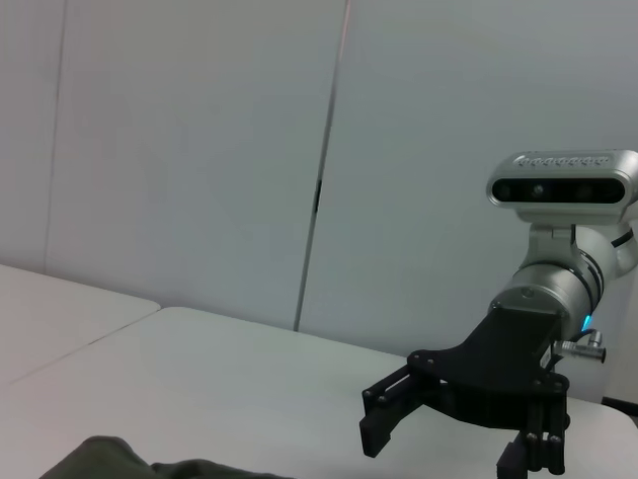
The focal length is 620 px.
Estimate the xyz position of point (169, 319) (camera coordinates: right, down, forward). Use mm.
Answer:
(-186, 100, 766)

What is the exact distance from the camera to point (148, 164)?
811mm

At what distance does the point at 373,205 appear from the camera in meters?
0.755

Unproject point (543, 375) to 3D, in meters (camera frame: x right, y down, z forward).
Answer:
(0.122, 0.074, 0.340)

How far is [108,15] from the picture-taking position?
790mm

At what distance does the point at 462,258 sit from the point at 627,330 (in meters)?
0.203

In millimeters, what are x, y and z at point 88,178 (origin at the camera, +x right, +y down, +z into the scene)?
(-310, -82, 832)

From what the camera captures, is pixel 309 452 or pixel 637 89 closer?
pixel 309 452

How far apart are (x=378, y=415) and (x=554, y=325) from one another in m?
0.127

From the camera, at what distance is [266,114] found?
0.768 meters

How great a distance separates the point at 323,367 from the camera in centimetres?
68.6

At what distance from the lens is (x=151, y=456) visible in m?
0.460

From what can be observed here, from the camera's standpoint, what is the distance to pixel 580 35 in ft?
2.222

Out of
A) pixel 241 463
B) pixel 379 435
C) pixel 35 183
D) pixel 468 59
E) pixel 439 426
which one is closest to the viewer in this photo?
pixel 379 435

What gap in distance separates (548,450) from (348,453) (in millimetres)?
225

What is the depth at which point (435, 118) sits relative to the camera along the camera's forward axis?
72.5cm

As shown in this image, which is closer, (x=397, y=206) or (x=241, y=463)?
(x=241, y=463)

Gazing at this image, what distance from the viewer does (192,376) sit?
61.0 centimetres

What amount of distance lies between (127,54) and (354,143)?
0.316 metres

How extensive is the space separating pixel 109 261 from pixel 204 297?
0.467 ft

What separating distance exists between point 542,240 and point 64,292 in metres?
0.606

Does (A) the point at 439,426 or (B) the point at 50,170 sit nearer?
(A) the point at 439,426

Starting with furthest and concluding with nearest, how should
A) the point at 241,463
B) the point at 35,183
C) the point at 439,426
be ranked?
the point at 35,183 > the point at 439,426 > the point at 241,463
